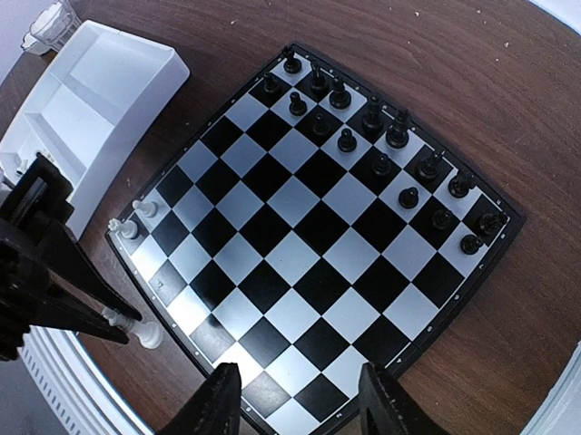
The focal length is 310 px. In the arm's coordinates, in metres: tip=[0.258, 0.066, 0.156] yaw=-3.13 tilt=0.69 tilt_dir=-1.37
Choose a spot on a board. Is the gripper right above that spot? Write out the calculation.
Board: at (281, 260)
Going straight down, the gripper lands at: (327, 332)
Offset right in the picture ≈ -0.033 m
Offset up in the picture ≈ 0.056 m
Picture right, in the arm's axes = (cos(yaw), sin(yaw)) = (cos(-3.13), sin(-3.13)) = (-1.000, -0.012)
Picture up, in the arm's axes = (-sin(yaw), cos(yaw)) = (0.012, -1.000)
Move = offset right × picture right + offset up × picture up = -0.033 × (-1.000, -0.012) + 0.056 × (0.012, -1.000) = (0.034, -0.056) m
Target = tip + move = (0.258, 0.066) + (0.034, -0.056) = (0.292, 0.010) m
Length of the move = √(0.034² + (-0.056)²) = 0.066 m
Lined up (within 0.02 m)? 0.066 ≥ 0.02, so no
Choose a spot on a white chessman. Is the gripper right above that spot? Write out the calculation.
White chessman: at (150, 335)
Going straight down, the gripper lands at: (327, 332)
Offset right in the picture ≈ -0.110 m
Offset up in the picture ≈ -0.001 m
Picture right, in the arm's axes = (cos(yaw), sin(yaw)) = (cos(-3.13), sin(-3.13)) = (-1.000, -0.012)
Picture up, in the arm's axes = (-sin(yaw), cos(yaw)) = (0.012, -1.000)
Move = offset right × picture right + offset up × picture up = -0.110 × (-1.000, -0.012) + (-0.001) × (0.012, -1.000) = (0.110, 0.002) m
Target = tip + move = (0.258, 0.066) + (0.110, 0.002) = (0.368, 0.068) m
Length of the move = √(0.110² + 0.002²) = 0.110 m
Lined up (within 0.02 m)? 0.110 ≥ 0.02, so no
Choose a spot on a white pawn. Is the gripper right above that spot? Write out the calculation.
White pawn: at (128, 228)
Going straight down, the gripper lands at: (327, 332)
Offset right in the picture ≈ -0.181 m
Offset up in the picture ≈ 0.086 m
Picture right, in the arm's axes = (cos(yaw), sin(yaw)) = (cos(-3.13), sin(-3.13)) = (-1.000, -0.012)
Picture up, in the arm's axes = (-sin(yaw), cos(yaw)) = (0.012, -1.000)
Move = offset right × picture right + offset up × picture up = -0.181 × (-1.000, -0.012) + 0.086 × (0.012, -1.000) = (0.182, -0.084) m
Target = tip + move = (0.258, 0.066) + (0.182, -0.084) = (0.440, -0.018) m
Length of the move = √(0.182² + (-0.084)²) = 0.200 m
Lined up (within 0.02 m)? 0.200 ≥ 0.02, so no
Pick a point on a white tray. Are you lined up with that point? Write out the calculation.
White tray: at (102, 92)
Going straight down, the gripper lands at: (327, 332)
Offset right in the picture ≈ -0.291 m
Offset up in the picture ≈ 0.284 m
Picture right, in the arm's axes = (cos(yaw), sin(yaw)) = (cos(-3.13), sin(-3.13)) = (-1.000, -0.012)
Picture up, in the arm's axes = (-sin(yaw), cos(yaw)) = (0.012, -1.000)
Move = offset right × picture right + offset up × picture up = -0.291 × (-1.000, -0.012) + 0.284 × (0.012, -1.000) = (0.294, -0.281) m
Target = tip + move = (0.258, 0.066) + (0.294, -0.281) = (0.552, -0.215) m
Length of the move = √(0.294² + (-0.281)²) = 0.407 m
Lined up (within 0.02 m)? 0.407 ≥ 0.02, so no
